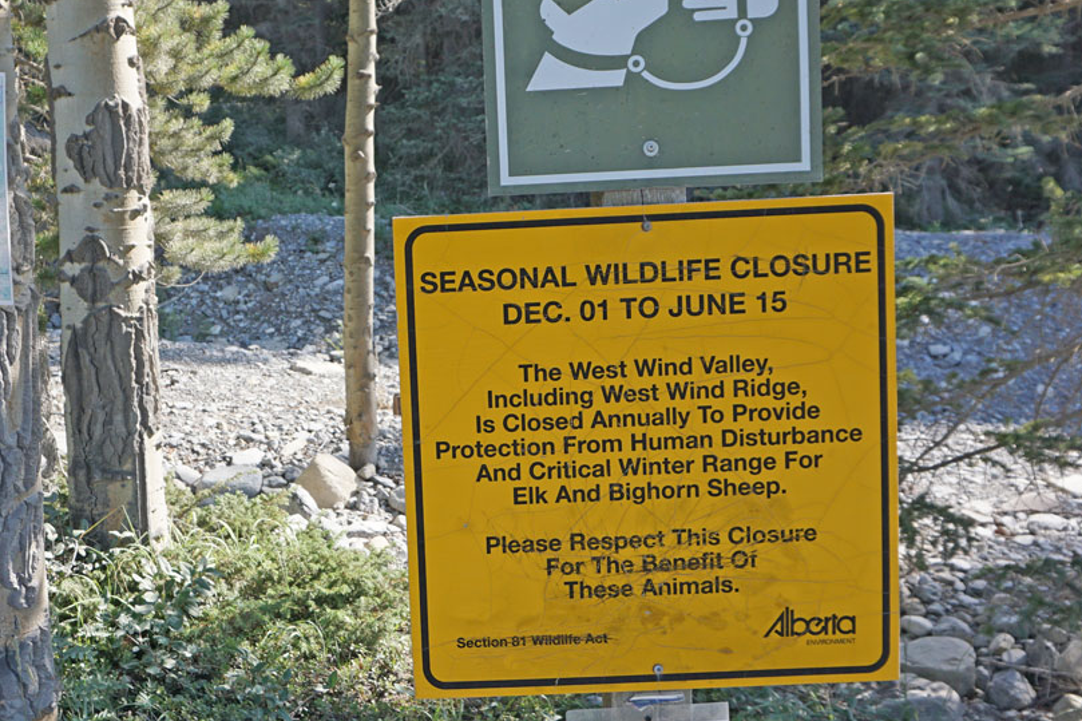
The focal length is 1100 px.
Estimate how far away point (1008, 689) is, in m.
5.70
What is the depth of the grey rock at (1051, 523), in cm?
859.4
